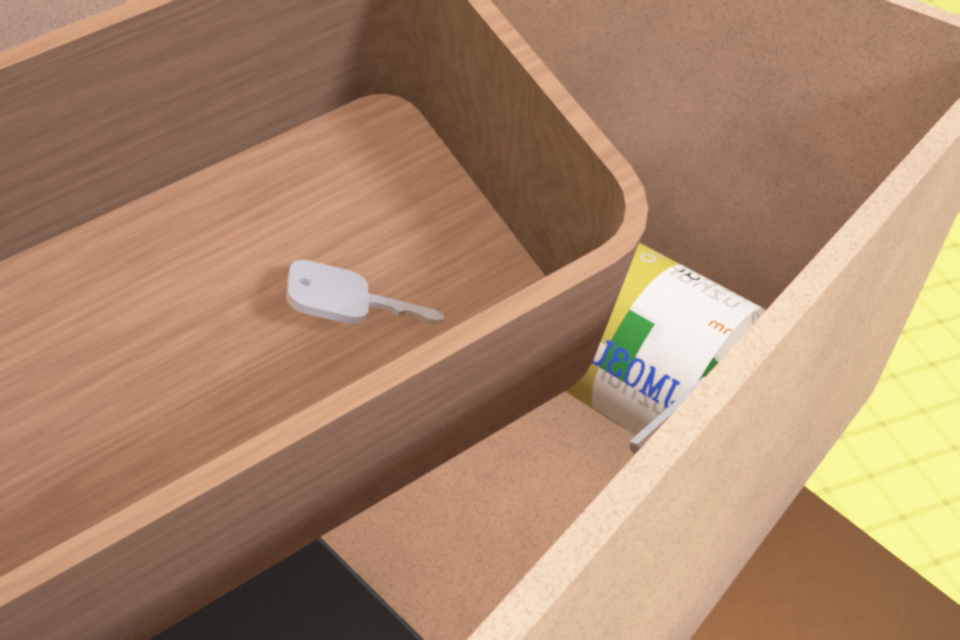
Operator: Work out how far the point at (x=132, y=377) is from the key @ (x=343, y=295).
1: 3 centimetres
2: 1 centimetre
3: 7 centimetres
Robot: 3: 7 centimetres
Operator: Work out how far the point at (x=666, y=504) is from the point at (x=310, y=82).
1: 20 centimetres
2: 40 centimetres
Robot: 1: 20 centimetres
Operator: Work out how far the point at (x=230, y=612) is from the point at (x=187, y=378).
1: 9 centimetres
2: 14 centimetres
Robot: 1: 9 centimetres
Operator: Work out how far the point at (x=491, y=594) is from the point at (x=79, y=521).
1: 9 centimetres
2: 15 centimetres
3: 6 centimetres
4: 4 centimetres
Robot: 2: 15 centimetres
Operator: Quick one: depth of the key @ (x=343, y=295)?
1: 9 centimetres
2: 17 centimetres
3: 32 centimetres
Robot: 3: 32 centimetres
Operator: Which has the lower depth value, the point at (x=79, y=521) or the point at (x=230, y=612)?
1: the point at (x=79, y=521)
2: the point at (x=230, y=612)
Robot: 1: the point at (x=79, y=521)
